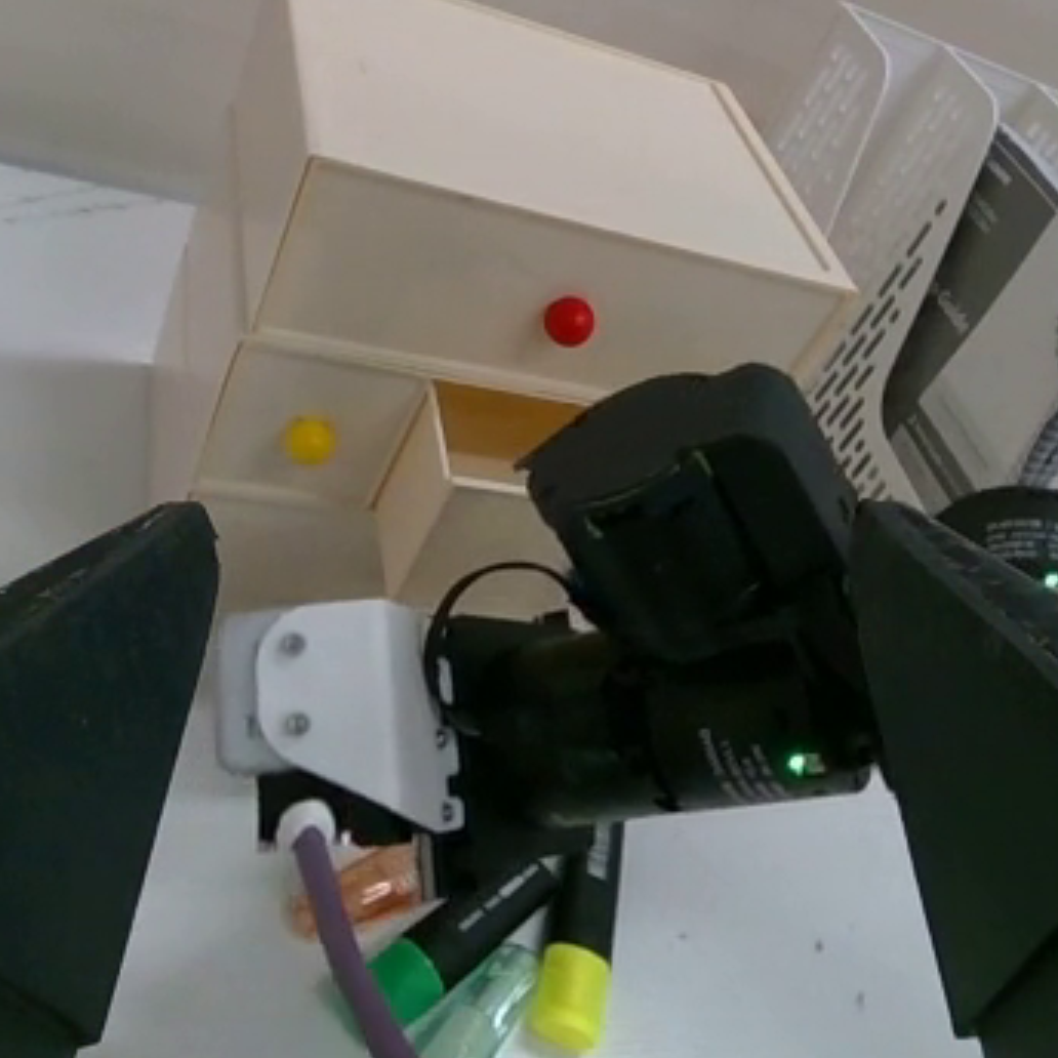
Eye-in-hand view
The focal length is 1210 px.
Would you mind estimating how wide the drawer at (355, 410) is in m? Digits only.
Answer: 0.071
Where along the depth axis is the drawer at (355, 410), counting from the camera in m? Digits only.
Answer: 0.464
